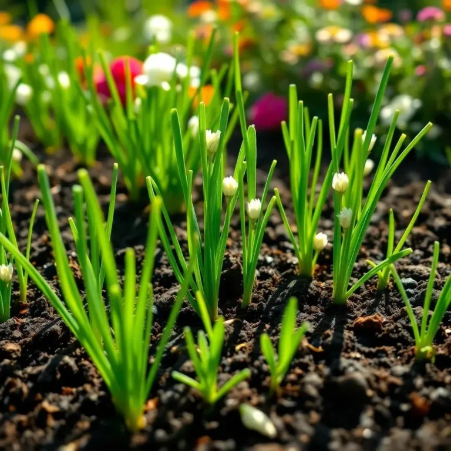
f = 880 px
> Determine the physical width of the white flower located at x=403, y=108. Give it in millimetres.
43 mm
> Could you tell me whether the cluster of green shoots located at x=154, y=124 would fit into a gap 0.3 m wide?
yes
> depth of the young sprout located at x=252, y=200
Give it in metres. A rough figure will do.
0.59 m
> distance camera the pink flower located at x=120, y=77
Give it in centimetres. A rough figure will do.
81 cm
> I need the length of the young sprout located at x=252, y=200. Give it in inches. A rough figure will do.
7 in
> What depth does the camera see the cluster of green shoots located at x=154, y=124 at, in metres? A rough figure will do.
0.72 m
